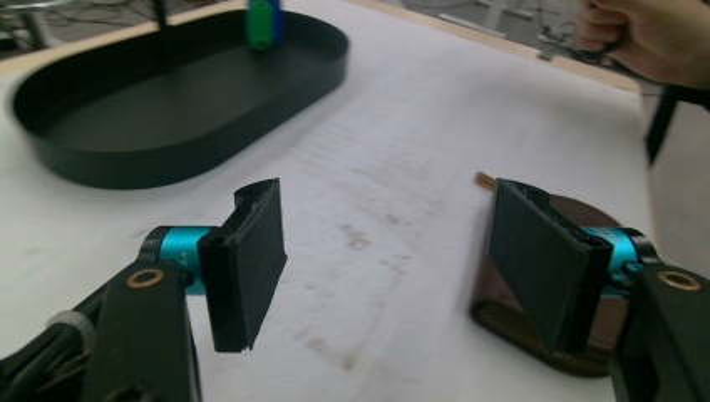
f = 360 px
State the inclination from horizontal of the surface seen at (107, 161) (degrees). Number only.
90

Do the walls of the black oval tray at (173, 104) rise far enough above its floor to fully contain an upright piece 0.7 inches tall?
yes

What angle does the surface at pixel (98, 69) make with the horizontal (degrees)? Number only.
79

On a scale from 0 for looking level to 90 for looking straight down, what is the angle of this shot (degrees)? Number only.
44

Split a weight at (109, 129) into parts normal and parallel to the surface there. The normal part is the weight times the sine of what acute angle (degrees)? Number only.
89

